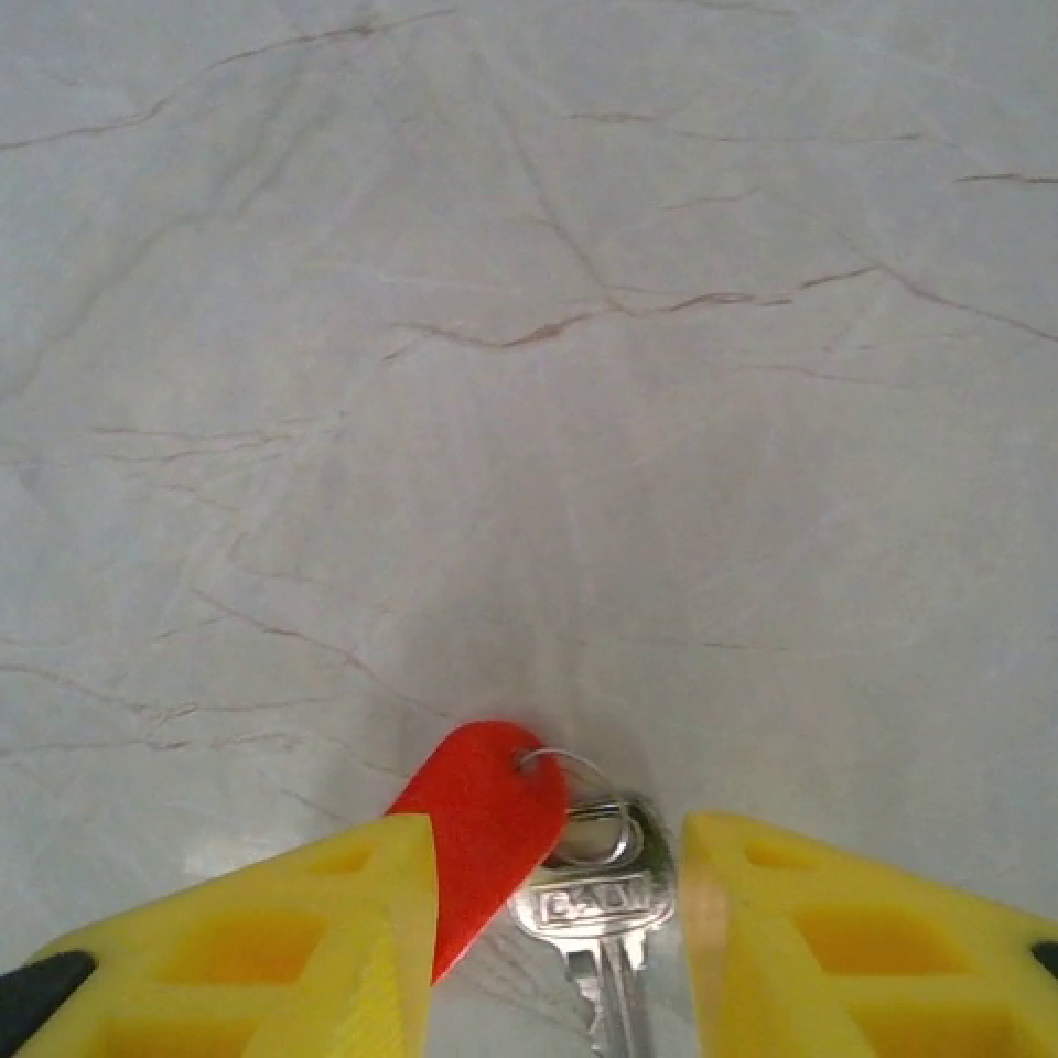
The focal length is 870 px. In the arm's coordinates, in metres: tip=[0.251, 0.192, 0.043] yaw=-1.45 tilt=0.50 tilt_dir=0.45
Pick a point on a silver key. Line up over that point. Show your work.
Silver key: at (600, 909)
Spot straight below the gripper: (593, 776)
Gap right in the picture ≈ 0.001 m
Gap up in the picture ≈ -0.019 m
Picture right, in the arm's axes = (cos(yaw), sin(yaw)) = (cos(-1.45), sin(-1.45)) = (0.121, -0.993)
Picture up, in the arm's axes = (-sin(yaw), cos(yaw)) = (0.993, 0.121)
Move = gap right * picture right + gap up * picture up = 0.001 * (0.121, -0.993) + (-0.019) * (0.993, 0.121) = (-0.019, -0.003) m
Target = tip + move = (0.251, 0.192) + (-0.019, -0.003) = (0.232, 0.189) m
Distance to move = sqrt((-0.019)^2 + (-0.003)^2) = 0.019 m
Lined up before the move (within 0.02 m)? 0.019 < 0.02, so yes
